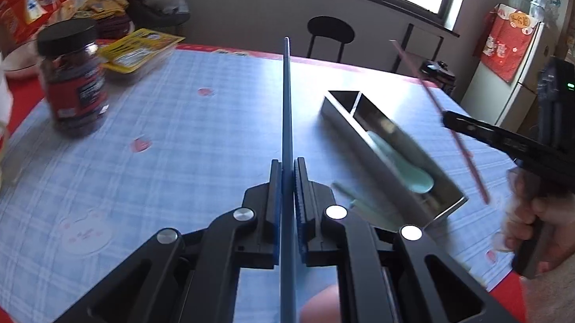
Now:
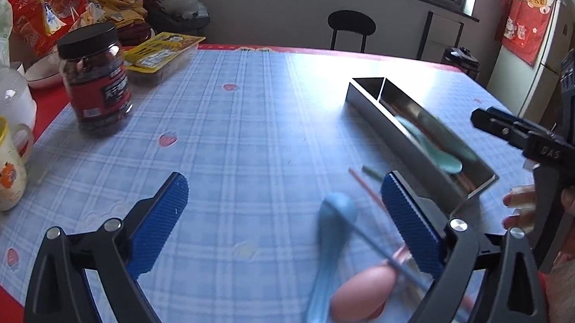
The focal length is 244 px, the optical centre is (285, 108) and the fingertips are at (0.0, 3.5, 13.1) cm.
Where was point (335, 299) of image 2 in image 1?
[304, 312]
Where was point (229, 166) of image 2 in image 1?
[201, 175]
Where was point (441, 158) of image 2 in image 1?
[410, 178]
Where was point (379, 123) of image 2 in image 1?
[351, 139]
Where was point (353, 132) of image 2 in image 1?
[326, 146]
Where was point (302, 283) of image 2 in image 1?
[273, 296]
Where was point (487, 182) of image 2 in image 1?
[456, 203]
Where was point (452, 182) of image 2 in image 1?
[420, 202]
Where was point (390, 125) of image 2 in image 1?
[361, 142]
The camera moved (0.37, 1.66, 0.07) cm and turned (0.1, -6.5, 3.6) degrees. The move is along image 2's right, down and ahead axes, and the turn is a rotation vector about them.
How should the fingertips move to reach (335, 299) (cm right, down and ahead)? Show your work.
Match in image 1: (304, 312)
Lens distortion: too large to triangulate
Estimated depth ≈ 14.3 cm
Right of the camera ≈ 3.9 cm
Down from the camera ≈ 15.0 cm
Offset = (right, down, depth) - fingertips = (3.9, 15.0, 14.3) - (0.0, 3.5, 13.1) = (3.9, 11.5, 1.2) cm
Between the fingers? no
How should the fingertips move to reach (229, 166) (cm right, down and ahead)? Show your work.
Match in image 1: (201, 175)
Lens distortion: too large to triangulate
Estimated depth ≈ 26.5 cm
Right of the camera ≈ -6.4 cm
Down from the camera ≈ 6.6 cm
Offset = (right, down, depth) - fingertips = (-6.4, 6.6, 26.5) - (0.0, 3.5, 13.1) = (-6.4, 3.1, 13.4) cm
Between the fingers? no
